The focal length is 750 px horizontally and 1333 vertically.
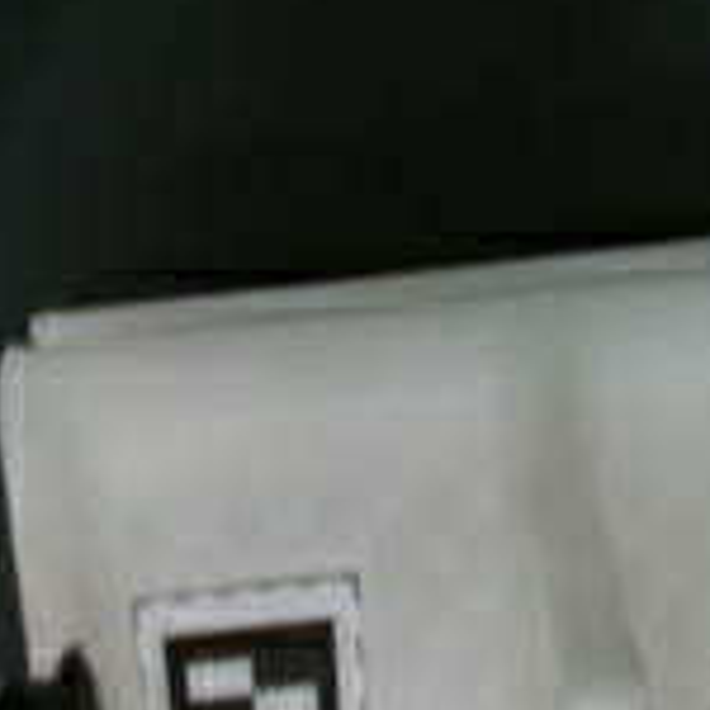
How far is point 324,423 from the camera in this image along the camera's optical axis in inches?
3.35

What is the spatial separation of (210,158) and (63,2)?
1.9 centimetres

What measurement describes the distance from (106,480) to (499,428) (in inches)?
1.76

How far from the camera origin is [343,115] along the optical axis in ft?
0.29

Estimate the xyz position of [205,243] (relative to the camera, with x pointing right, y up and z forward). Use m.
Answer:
(-0.018, 0.008, 0.094)

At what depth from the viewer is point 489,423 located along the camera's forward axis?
8.4cm

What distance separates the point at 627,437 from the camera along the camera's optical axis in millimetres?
83

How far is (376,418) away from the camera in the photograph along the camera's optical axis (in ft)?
0.28

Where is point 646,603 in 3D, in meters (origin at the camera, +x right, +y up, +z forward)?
(0.034, -0.016, 0.086)

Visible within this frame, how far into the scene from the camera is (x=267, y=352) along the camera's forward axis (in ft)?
0.28

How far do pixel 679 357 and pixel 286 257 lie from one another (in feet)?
0.15

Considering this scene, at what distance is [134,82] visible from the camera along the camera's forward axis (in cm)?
9.1

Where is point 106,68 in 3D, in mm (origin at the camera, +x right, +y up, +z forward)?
(-29, 19, 91)

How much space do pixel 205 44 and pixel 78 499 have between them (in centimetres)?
3.3

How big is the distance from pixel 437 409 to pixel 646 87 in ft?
0.11

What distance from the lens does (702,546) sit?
84mm

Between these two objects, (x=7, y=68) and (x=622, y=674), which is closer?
(x=622, y=674)

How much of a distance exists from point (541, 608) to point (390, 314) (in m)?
0.03

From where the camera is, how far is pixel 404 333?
84mm

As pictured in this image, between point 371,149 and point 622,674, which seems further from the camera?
point 371,149
